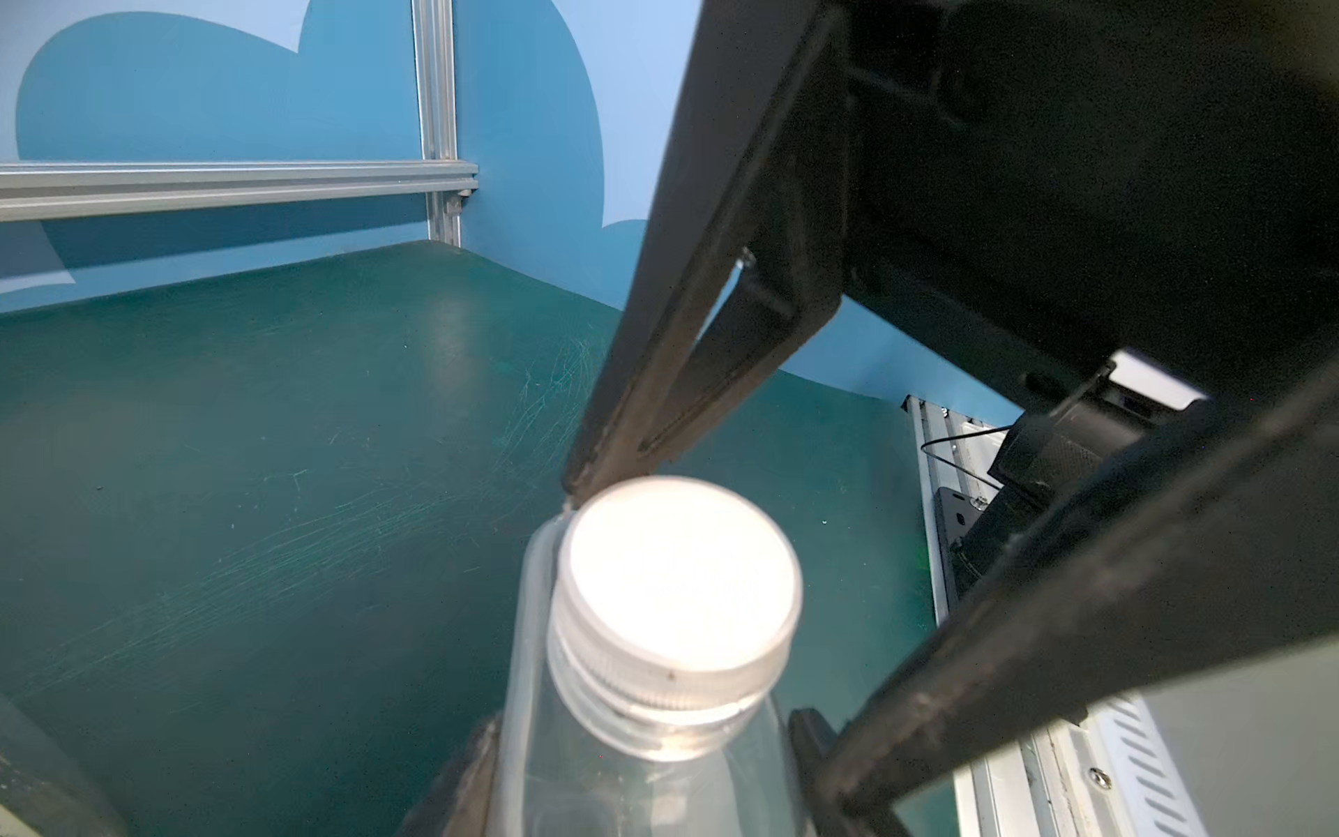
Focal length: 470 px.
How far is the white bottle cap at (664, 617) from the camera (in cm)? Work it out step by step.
True size ≈ 3.6 cm
Endpoints: (553, 602), (792, 635)
Size in pixels = √((792 - 553)² + (635 - 602)²) = 241 px
Distance from the camera = focal length × true size / size in pixels = 470 × 3.6 / 241 = 7.0 cm
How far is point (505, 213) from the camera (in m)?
0.643
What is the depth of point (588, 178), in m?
0.582
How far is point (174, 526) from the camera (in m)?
0.237
